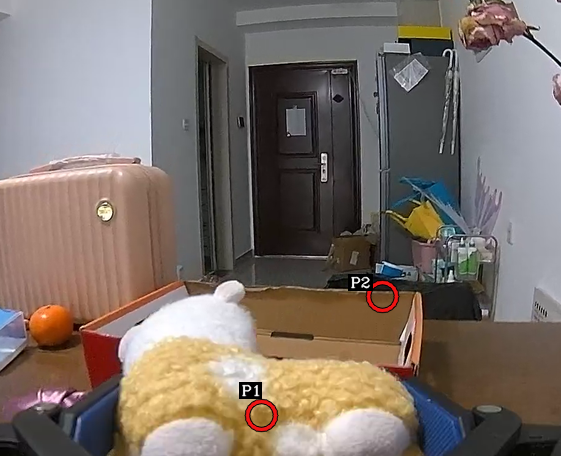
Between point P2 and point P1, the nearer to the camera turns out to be point P1.
